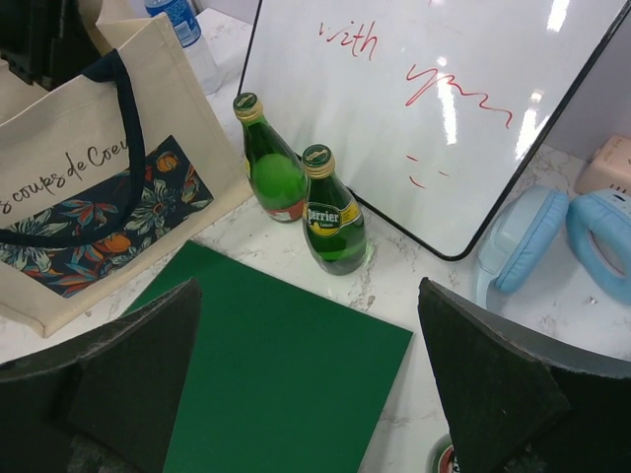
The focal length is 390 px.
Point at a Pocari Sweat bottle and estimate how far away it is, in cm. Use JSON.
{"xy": [180, 14], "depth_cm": 57.4}
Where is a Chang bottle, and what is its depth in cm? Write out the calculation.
Position in the image: (277, 176)
Endpoints: (246, 165), (290, 148)
Apparent size = sqrt((290 - 246)**2 + (165 - 148)**2) = 47 px
Real size ~ 5.4 cm
Depth = focal length * real size / apparent size = 390 * 5.4 / 47 = 44.8 cm
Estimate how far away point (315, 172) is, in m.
0.325
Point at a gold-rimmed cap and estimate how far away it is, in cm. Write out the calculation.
Position in the image: (318, 160)
Endpoints: (314, 145), (323, 177)
Apparent size = sqrt((323 - 314)**2 + (177 - 145)**2) = 33 px
Real size ~ 2.8 cm
Depth = focal length * real size / apparent size = 390 * 2.8 / 33 = 33.1 cm
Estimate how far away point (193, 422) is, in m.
0.365
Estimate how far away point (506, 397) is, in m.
0.083
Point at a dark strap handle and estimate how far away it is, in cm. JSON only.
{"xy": [108, 69], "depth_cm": 32.2}
